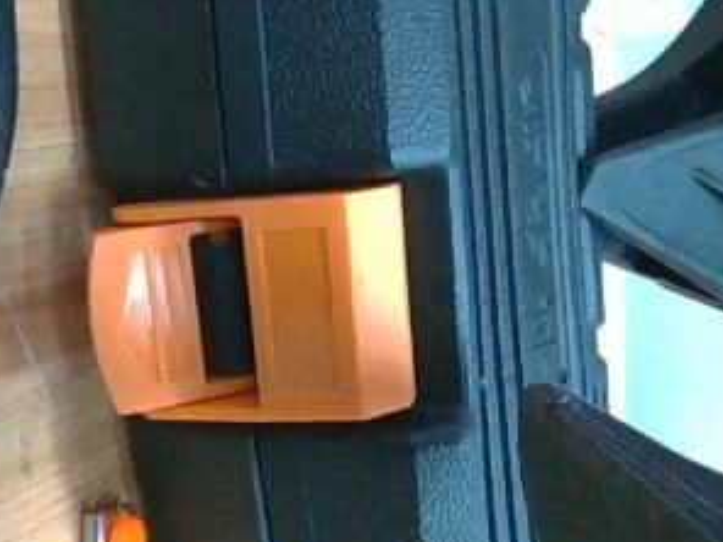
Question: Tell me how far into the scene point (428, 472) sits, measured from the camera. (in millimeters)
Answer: ~158 millimeters

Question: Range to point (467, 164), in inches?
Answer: ~6.4 inches

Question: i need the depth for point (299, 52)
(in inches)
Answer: ~5.8 inches

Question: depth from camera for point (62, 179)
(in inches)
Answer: ~6.6 inches

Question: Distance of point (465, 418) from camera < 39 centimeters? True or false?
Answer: true

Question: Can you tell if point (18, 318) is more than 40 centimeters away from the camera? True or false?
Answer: false

